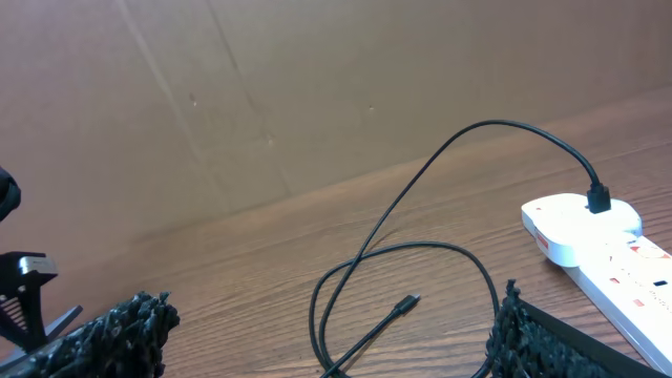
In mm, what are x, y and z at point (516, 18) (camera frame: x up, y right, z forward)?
(256, 277, 511)

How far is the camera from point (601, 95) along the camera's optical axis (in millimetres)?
547

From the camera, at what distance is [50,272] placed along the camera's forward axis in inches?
15.67

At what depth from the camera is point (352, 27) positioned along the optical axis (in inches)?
21.03

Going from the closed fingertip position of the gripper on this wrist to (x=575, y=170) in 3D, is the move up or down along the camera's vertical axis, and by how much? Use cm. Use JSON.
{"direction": "up", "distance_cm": 5.6}

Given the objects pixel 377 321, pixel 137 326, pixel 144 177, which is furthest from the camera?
pixel 144 177

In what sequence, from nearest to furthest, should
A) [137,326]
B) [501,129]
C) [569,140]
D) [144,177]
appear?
[137,326], [569,140], [501,129], [144,177]

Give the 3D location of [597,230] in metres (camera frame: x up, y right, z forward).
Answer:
(-0.033, 0.203, 0.258)

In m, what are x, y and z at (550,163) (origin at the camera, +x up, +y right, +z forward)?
(0.032, 0.292, 0.453)

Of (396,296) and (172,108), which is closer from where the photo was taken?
(396,296)

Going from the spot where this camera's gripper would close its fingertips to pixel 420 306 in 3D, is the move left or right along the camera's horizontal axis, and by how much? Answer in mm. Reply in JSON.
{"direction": "right", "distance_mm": 83}

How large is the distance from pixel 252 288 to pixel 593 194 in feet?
1.237

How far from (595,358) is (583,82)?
62.8cm

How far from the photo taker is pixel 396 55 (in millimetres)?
546

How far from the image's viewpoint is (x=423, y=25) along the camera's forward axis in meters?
0.525

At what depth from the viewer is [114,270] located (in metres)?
0.642

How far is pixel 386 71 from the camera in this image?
558 mm

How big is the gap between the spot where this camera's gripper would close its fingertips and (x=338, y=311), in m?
0.275

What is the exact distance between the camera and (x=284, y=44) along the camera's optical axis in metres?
0.552

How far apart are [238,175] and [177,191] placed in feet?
0.442

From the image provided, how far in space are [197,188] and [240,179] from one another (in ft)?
0.303

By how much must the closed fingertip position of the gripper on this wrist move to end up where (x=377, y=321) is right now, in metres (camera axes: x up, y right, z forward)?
(-0.093, 0.043, 0.229)

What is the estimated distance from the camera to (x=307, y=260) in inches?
17.82

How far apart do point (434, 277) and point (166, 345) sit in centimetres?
31.7

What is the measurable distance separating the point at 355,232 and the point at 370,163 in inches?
7.47

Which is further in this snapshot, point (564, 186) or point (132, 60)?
point (132, 60)

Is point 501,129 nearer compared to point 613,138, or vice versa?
point 613,138
